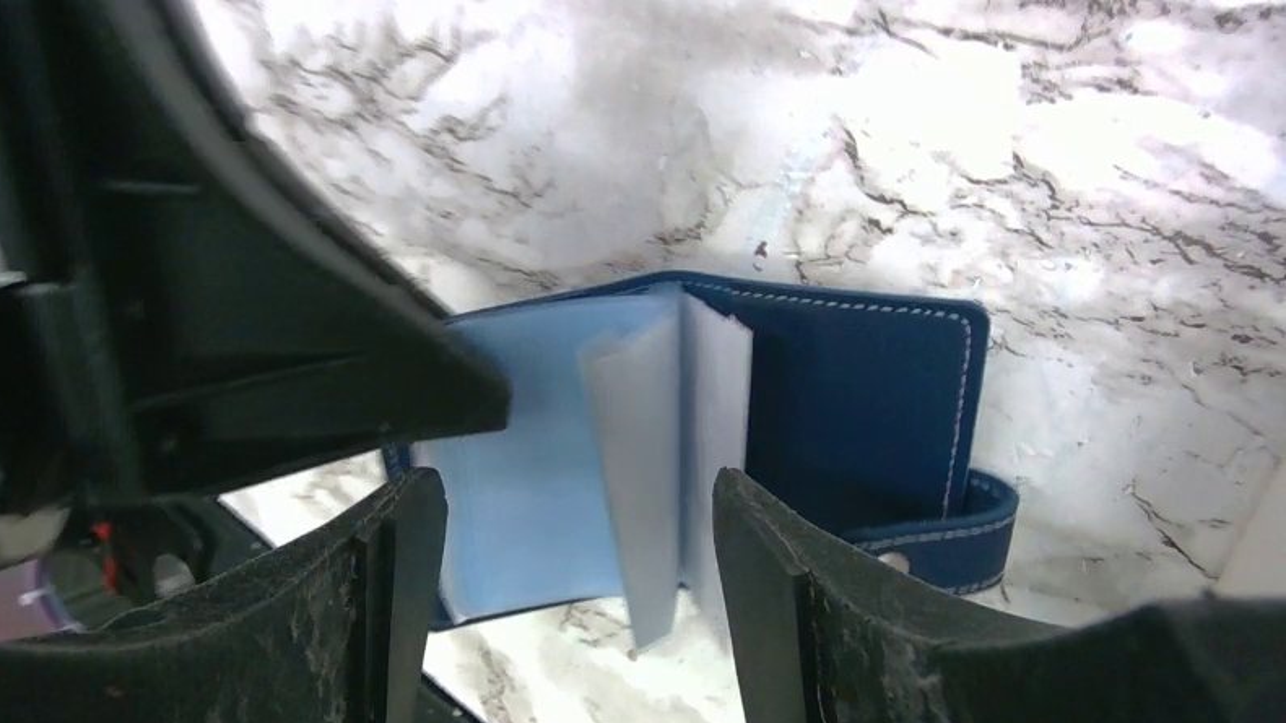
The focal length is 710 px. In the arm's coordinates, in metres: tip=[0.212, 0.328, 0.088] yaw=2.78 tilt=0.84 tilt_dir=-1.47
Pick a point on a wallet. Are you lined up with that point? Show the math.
Wallet: at (690, 374)
Spot straight below the gripper: (637, 453)
Offset right in the picture ≈ 0.009 m
Offset up in the picture ≈ 0.018 m
Picture right, in the arm's axes = (cos(yaw), sin(yaw)) = (cos(2.78), sin(2.78)) = (-0.935, 0.354)
Picture up, in the arm's axes = (-sin(yaw), cos(yaw)) = (-0.354, -0.935)
Move = offset right × picture right + offset up × picture up = 0.009 × (-0.935, 0.354) + 0.018 × (-0.354, -0.935) = (-0.015, -0.014) m
Goal = tip + move = (0.212, 0.328) + (-0.015, -0.014) = (0.197, 0.314) m
Length of the move = √((-0.015)² + (-0.014)²) = 0.021 m
Lined up (within 0.02 m)? 0.021 ≥ 0.02, so no
